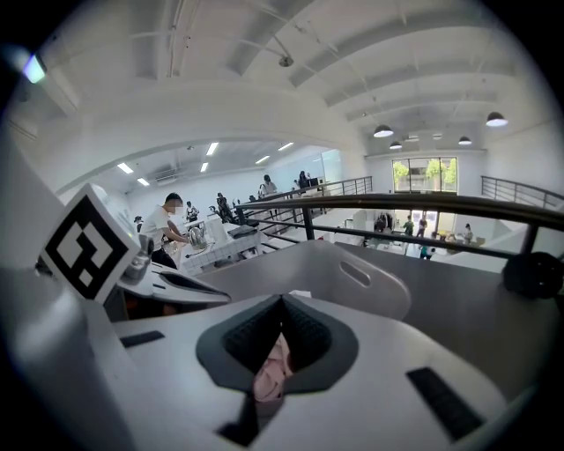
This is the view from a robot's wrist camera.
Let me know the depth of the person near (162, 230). 125.7 centimetres.
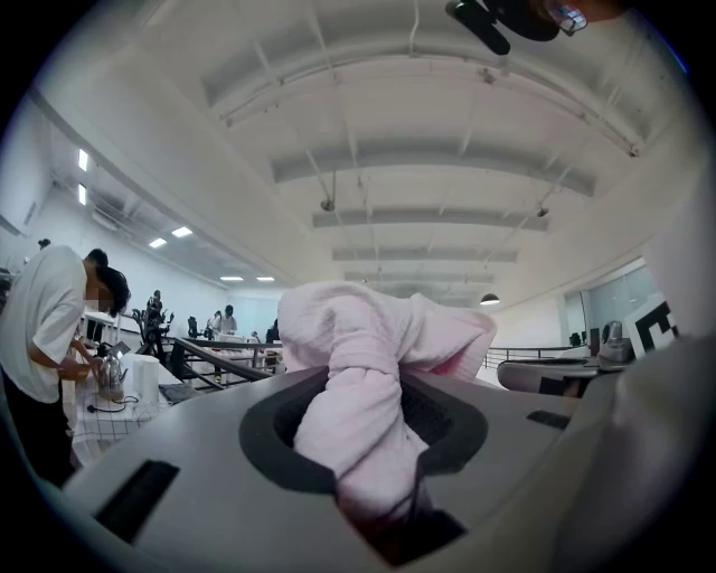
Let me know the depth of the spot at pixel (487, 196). 247.3 centimetres.
